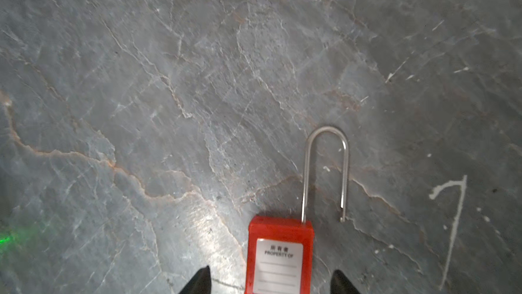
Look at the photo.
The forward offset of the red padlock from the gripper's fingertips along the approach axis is 2.5 centimetres.
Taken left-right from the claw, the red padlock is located 0.8 centimetres right.
